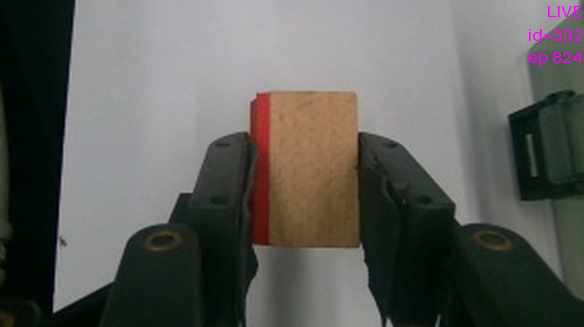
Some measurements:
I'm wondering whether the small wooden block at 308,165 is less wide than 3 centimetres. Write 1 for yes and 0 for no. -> 1
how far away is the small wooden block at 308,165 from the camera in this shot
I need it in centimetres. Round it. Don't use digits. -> eight centimetres
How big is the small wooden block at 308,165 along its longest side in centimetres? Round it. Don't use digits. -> three centimetres
